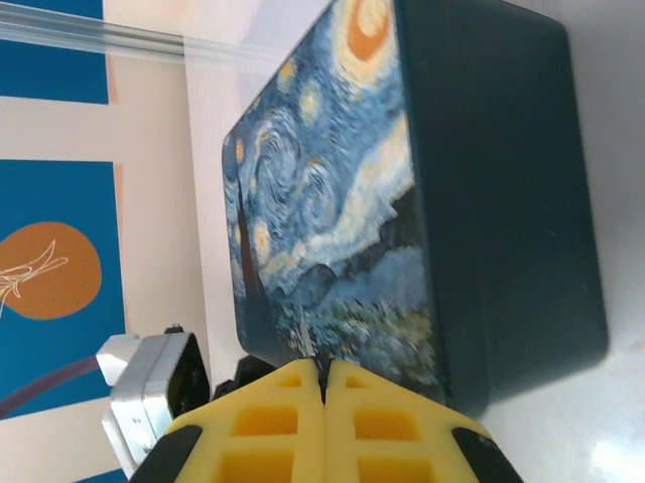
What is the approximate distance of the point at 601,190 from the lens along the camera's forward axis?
0.126 meters

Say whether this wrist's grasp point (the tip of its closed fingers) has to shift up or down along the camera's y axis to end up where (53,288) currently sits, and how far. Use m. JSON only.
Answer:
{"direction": "down", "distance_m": 0.047}

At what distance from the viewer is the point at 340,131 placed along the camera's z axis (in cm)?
12.2

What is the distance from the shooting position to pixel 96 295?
68.0 centimetres

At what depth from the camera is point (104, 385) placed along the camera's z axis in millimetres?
671

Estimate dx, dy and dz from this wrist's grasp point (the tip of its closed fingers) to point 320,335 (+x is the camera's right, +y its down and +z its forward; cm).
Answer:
(-0.1, 0.0, 4.9)

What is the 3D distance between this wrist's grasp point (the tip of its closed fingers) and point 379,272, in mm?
33

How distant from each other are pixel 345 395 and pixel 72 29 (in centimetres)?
85.9

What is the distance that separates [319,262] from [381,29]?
75 mm

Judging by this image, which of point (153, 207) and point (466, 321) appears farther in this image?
point (153, 207)

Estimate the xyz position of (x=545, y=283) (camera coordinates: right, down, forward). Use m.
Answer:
(0.063, 0.012, 0.109)

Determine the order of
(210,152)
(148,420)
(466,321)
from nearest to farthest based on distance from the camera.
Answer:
(466,321) → (148,420) → (210,152)

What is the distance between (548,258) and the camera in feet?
0.363

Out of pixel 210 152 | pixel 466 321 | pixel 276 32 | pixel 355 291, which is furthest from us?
pixel 210 152

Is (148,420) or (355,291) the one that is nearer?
(355,291)

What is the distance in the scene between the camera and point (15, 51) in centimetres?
66.3

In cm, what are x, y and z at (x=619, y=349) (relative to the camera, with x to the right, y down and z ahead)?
(9.5, 3.5, 12.4)

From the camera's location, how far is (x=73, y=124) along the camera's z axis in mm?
692

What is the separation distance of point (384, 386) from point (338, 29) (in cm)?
10.2

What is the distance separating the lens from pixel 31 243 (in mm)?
647

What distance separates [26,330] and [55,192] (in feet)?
0.761

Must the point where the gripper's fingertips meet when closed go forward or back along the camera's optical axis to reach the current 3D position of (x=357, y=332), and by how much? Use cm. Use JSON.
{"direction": "forward", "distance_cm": 2.7}

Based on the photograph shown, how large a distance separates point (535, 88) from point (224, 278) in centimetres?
48.7

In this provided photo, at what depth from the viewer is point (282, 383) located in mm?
79

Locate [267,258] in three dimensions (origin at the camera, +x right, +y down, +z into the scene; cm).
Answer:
(-2.4, 0.9, 18.6)

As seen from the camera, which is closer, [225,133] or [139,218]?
[225,133]

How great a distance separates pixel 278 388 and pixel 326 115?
0.289 feet
